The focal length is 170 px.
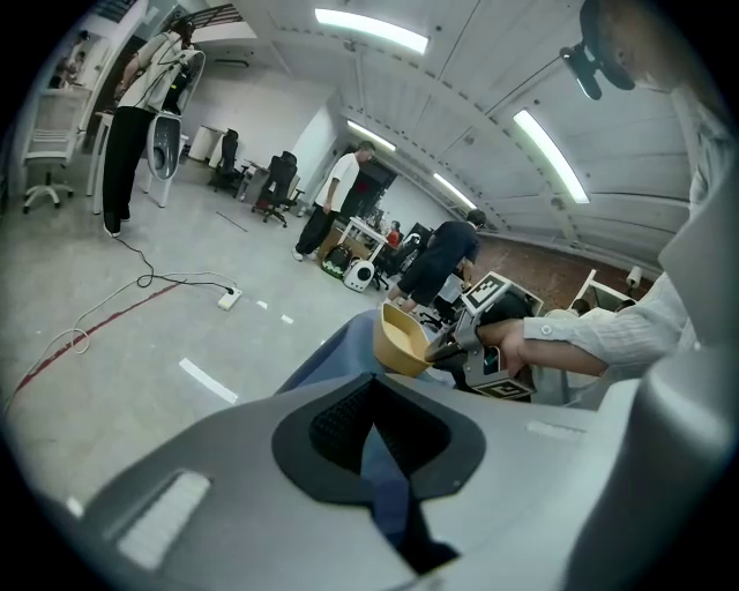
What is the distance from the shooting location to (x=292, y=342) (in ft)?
3.34

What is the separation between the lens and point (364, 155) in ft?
5.70

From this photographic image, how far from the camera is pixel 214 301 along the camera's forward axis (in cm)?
84.1

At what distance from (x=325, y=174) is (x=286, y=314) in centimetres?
486.3

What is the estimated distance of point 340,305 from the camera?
1734 millimetres

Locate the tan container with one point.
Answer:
(401, 341)

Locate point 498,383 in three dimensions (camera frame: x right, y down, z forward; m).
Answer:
(0.125, 0.090, 0.137)

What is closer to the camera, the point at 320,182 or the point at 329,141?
the point at 329,141

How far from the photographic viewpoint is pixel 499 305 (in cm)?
18.7

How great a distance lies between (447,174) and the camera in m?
3.29

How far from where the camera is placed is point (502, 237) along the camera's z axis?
3.52m

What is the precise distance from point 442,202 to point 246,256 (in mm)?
4855

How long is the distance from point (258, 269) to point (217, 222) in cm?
95.1

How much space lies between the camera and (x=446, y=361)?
255 millimetres

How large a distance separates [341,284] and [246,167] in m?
2.73

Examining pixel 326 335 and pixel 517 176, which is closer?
pixel 326 335

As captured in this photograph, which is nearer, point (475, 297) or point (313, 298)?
point (475, 297)

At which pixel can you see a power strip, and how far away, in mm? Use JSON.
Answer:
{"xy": [229, 298], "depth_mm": 911}

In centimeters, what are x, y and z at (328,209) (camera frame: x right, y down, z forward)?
(-44.9, -89.1, 175.4)
